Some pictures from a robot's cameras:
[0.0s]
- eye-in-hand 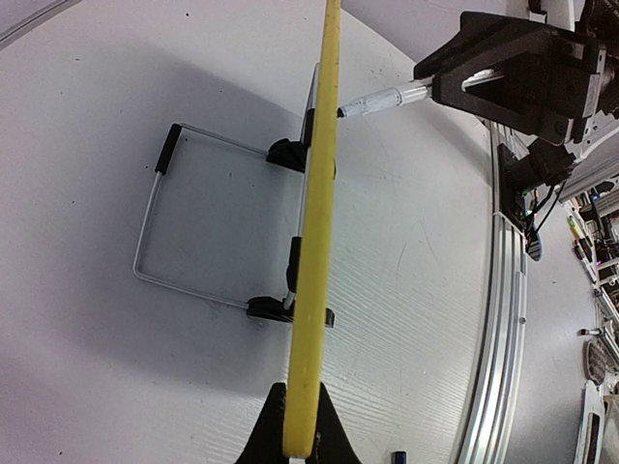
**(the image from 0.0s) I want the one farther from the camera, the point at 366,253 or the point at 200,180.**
The point at 366,253

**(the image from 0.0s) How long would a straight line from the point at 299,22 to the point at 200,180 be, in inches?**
14 inches

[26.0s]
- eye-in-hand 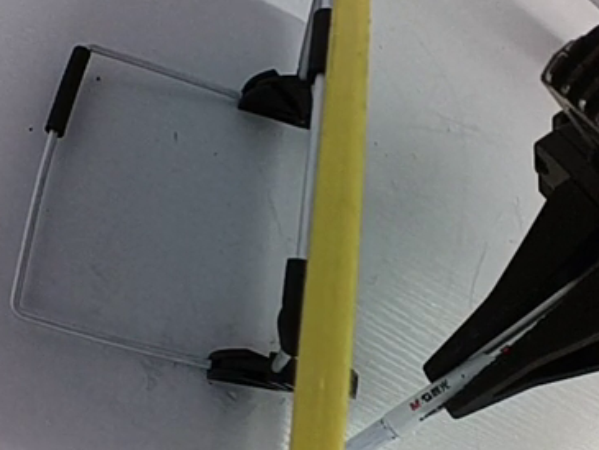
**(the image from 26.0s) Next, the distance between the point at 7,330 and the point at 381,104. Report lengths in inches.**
11 inches

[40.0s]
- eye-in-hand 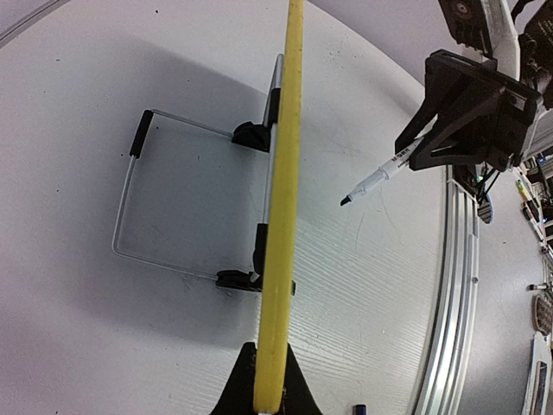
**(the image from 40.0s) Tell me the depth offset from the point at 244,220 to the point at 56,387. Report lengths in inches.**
-5 inches

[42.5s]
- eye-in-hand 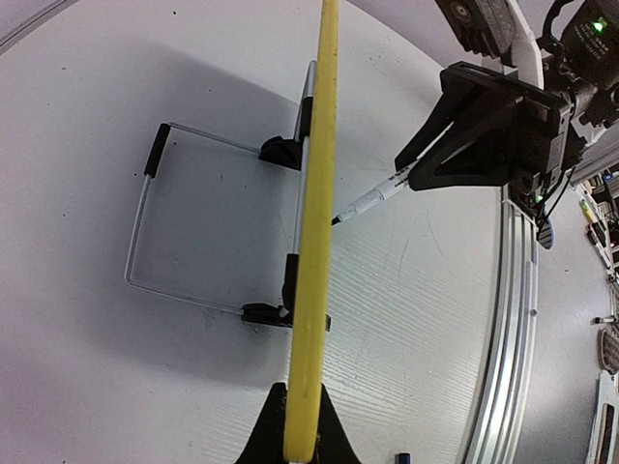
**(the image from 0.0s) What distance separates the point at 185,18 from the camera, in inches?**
15 inches

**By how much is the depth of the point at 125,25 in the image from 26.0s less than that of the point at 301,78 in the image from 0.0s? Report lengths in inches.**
4 inches

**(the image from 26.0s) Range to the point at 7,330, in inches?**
9 inches

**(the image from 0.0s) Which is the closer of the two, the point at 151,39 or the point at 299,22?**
The point at 151,39

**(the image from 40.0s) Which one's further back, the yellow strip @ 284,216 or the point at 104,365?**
The point at 104,365

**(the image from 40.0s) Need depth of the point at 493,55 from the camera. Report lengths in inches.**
6 inches

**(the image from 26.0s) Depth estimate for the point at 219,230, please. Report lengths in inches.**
11 inches

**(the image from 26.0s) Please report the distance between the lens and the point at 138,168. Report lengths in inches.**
11 inches

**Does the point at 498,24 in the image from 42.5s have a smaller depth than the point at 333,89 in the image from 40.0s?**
Yes

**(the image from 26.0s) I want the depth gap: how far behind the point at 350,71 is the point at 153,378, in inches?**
7 inches

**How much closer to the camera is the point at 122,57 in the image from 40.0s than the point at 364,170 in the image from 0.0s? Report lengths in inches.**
3 inches

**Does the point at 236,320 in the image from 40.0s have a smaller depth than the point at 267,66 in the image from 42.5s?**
Yes

